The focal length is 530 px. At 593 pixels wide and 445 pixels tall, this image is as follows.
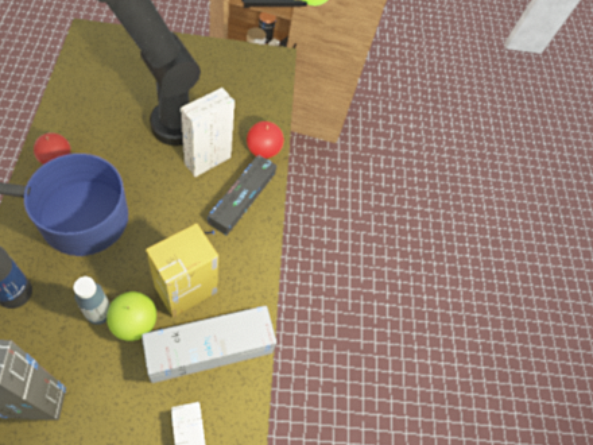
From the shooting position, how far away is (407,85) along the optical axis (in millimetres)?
2595

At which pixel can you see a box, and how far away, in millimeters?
[208,344], 871 millimeters

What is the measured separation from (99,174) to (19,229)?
0.179m

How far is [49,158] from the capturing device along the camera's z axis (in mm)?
1013

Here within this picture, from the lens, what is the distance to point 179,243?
842mm

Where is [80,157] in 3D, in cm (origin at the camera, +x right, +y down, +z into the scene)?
(-40.9, -12.4, 97.7)

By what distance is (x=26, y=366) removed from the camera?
2.228ft

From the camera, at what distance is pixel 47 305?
929mm

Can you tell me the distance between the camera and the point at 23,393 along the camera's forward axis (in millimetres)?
679

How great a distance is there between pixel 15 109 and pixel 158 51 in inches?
64.44

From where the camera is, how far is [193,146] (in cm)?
100.4

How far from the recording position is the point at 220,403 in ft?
2.942

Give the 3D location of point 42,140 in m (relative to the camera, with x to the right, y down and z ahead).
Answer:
(-0.499, -0.160, 1.012)

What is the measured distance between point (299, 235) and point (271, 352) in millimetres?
1191
